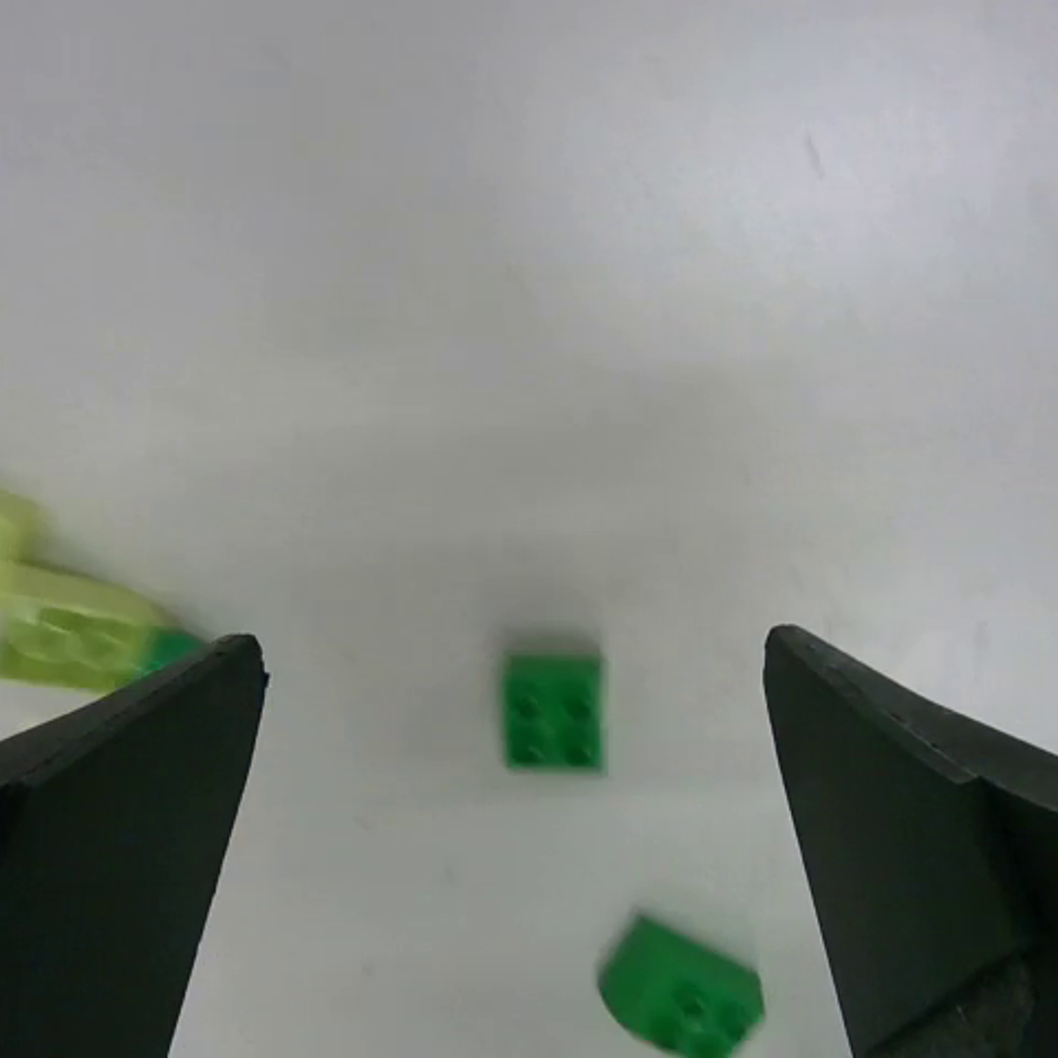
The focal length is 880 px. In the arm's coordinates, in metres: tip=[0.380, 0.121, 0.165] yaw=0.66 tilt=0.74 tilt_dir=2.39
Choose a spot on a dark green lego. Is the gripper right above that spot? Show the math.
Dark green lego: at (549, 688)
Spot straight below the gripper: (585, 539)
Offset right in the picture ≈ -0.011 m
Offset up in the picture ≈ -0.043 m
Picture right, in the arm's axes = (cos(yaw), sin(yaw)) = (cos(0.66), sin(0.66)) = (0.790, 0.613)
Picture up, in the arm's axes = (-sin(yaw), cos(yaw)) = (-0.613, 0.790)
Move = offset right × picture right + offset up × picture up = -0.011 × (0.790, 0.613) + (-0.043) × (-0.613, 0.790) = (0.018, -0.041) m
Target = tip + move = (0.380, 0.121) + (0.018, -0.041) = (0.398, 0.080) m
Length of the move = √(0.018² + (-0.041)²) = 0.045 m
Lined up (within 0.02 m)? 0.045 ≥ 0.02, so no
